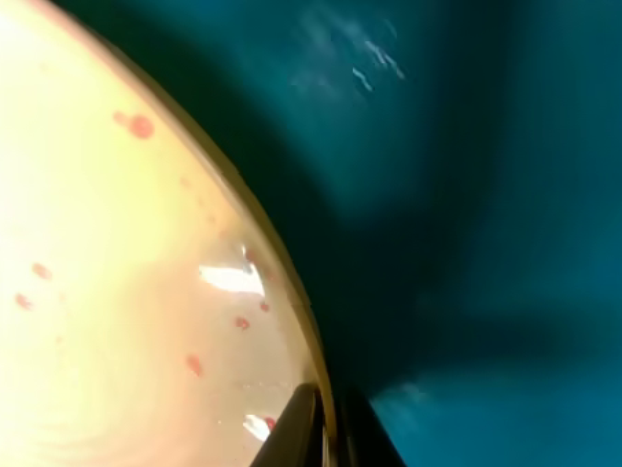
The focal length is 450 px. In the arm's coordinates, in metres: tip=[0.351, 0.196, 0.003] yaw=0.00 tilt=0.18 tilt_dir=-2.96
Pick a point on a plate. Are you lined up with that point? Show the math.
Plate: at (72, 272)
Going straight down, the gripper lands at: (326, 406)
Offset right in the image ≈ -0.052 m
Offset up in the image ≈ 0.028 m
Image right, in the arm's axes = (cos(yaw), sin(yaw)) = (cos(0.00), sin(0.00)) = (1.000, 0.000)
Image up, in the arm's axes = (-sin(yaw), cos(yaw)) = (0.000, 1.000)
Move = offset right · image right + offset up · image up = -0.052 · (1.000, 0.000) + 0.028 · (0.000, 1.000) = (-0.052, 0.028) m
Goal = tip + move = (0.351, 0.196) + (-0.052, 0.028) = (0.299, 0.224) m
Distance to move = √((-0.052)² + 0.028²) = 0.059 m
Lined up (within 0.02 m)? 0.059 ≥ 0.02, so no
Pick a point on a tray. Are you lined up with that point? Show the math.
Tray: at (98, 245)
Going straight down, the gripper lands at: (326, 406)
Offset right in the image ≈ -0.045 m
Offset up in the image ≈ 0.035 m
Image right, in the arm's axes = (cos(yaw), sin(yaw)) = (cos(0.00), sin(0.00)) = (1.000, 0.000)
Image up, in the arm's axes = (-sin(yaw), cos(yaw)) = (0.000, 1.000)
Move = offset right · image right + offset up · image up = -0.045 · (1.000, 0.000) + 0.035 · (0.000, 1.000) = (-0.045, 0.035) m
Goal = tip + move = (0.351, 0.196) + (-0.045, 0.035) = (0.306, 0.231) m
Distance to move = √((-0.045)² + 0.035²) = 0.057 m
Lined up (within 0.02 m)? 0.057 ≥ 0.02, so no
